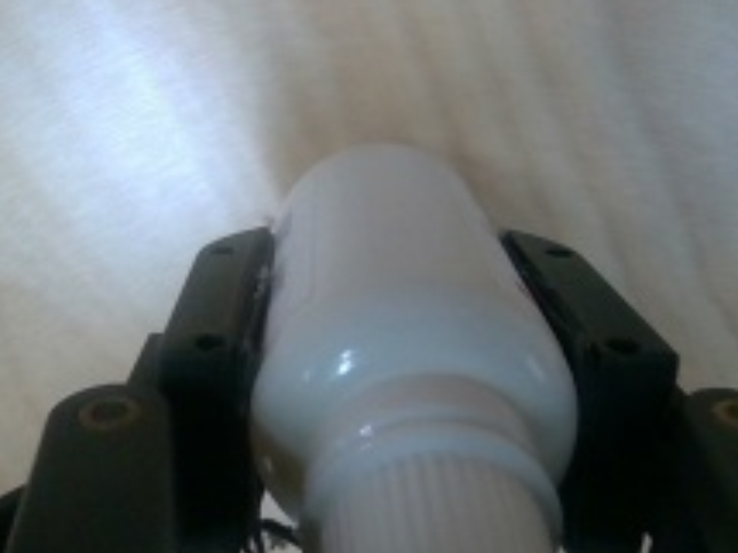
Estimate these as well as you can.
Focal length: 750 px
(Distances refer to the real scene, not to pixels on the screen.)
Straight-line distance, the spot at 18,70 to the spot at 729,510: 11 centimetres.
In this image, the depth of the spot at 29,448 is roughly 14 centimetres.
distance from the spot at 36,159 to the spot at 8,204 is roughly 1 centimetre
